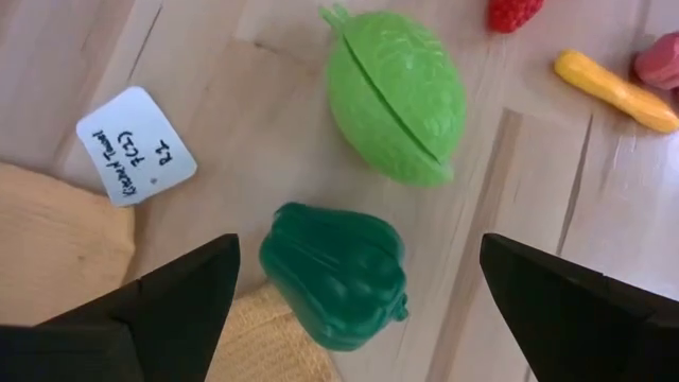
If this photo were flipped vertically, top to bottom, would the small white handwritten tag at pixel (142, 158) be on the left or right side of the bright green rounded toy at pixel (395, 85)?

Left.

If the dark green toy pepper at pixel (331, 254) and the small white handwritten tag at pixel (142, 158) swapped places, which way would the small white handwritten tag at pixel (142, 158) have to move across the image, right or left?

Right.

